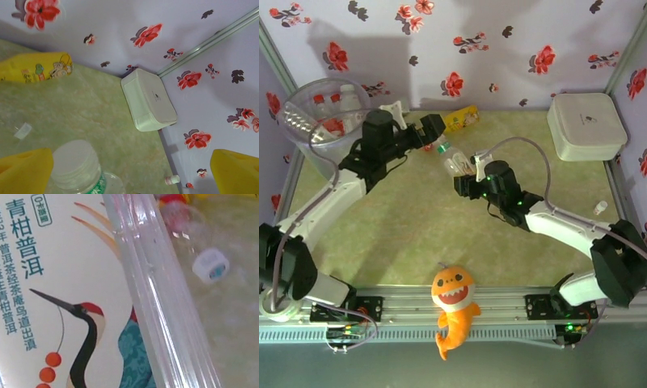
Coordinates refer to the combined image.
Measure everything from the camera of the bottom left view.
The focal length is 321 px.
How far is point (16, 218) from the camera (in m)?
0.07
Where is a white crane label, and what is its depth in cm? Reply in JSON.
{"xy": [80, 346], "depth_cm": 7.0}
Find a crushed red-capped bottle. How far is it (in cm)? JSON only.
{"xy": [174, 214], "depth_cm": 31.8}
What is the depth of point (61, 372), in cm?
6.9
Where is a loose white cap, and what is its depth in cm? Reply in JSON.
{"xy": [210, 264], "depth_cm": 28.6}
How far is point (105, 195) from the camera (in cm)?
7.9
